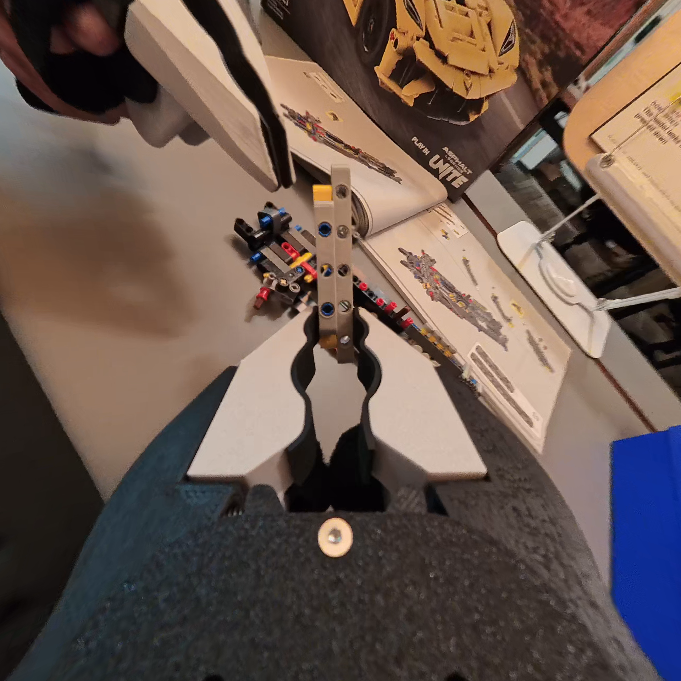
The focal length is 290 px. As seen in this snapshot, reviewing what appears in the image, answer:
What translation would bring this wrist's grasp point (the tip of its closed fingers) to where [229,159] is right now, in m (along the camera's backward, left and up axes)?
(-0.094, 0.095, 0.141)

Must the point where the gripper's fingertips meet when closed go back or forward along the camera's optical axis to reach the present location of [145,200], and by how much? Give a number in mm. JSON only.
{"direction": "forward", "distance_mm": 42}

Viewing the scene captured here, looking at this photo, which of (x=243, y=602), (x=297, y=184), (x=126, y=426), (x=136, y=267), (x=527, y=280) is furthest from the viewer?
(x=527, y=280)

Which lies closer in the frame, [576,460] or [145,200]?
[145,200]

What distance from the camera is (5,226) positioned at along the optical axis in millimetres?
150

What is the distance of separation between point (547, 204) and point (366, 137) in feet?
11.55

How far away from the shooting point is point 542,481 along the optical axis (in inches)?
2.43

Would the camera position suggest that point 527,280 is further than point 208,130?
Yes

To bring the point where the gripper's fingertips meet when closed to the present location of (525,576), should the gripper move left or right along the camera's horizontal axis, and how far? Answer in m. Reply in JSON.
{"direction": "right", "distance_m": 0.030}

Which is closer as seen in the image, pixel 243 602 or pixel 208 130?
pixel 243 602

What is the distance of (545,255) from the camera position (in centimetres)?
46.9

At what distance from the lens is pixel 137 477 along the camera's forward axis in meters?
0.06

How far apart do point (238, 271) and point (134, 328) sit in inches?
2.93

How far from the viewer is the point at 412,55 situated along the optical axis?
33.9 cm

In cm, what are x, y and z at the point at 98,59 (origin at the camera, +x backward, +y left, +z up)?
(-11.6, 9.8, 11.5)

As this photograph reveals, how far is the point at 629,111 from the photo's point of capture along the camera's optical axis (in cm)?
29.5

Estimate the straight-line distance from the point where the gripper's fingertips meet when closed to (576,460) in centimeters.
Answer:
30.4

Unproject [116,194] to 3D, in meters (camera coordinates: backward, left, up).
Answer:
(-0.185, 0.146, 0.094)

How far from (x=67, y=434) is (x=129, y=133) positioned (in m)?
0.21

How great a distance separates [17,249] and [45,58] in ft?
0.30

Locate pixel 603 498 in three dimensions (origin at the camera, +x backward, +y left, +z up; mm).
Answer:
(-278, -256, -154)

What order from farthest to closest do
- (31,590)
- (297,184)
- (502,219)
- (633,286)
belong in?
(633,286) > (502,219) > (297,184) > (31,590)

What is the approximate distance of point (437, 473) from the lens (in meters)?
0.06

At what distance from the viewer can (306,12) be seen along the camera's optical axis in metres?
0.37

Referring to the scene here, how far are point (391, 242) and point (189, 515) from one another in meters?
0.28

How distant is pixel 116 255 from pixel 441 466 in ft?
0.67

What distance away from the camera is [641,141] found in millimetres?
294
